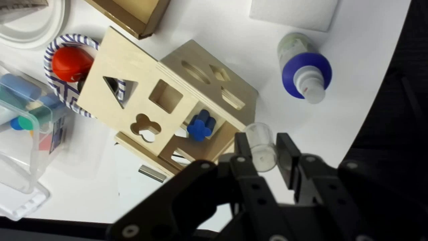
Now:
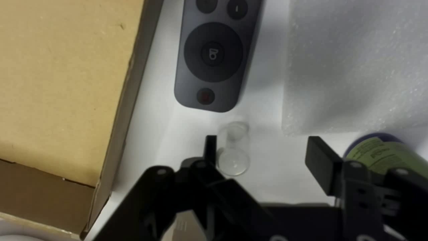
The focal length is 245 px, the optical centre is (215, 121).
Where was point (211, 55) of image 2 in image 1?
out of view
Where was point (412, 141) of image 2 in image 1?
[317, 42]
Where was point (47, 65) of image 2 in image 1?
out of view
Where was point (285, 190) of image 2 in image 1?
[245, 58]
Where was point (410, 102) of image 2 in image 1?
[315, 13]
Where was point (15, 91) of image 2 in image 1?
out of view
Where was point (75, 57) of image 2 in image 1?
out of view
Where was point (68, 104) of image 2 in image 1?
out of view
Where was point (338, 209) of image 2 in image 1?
on the gripper
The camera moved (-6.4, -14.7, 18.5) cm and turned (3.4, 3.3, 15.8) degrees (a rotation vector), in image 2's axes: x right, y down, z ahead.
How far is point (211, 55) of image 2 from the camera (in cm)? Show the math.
Same point in image 1: out of view, so can't triangulate
Depth by eye ≈ 16.1 cm
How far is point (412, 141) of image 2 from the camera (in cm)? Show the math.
Same point in image 1: (317, 42)
Lens distortion: small
Corrected for the turn = (317, 42) rotated by (-3.4, -3.3, -15.8) degrees = (277, 37)
Shift in x = 277 - 412 = -135 px
Pixels from centre = 277 - 215 = 62 px
Depth = (focal length · move right - pixels from centre · move ahead) / shift = (245 · (-6.4) - 62 · 18.5) / (-135) = (-1568 - 1147) / (-135) = -2715 / (-135) = 20.1 cm
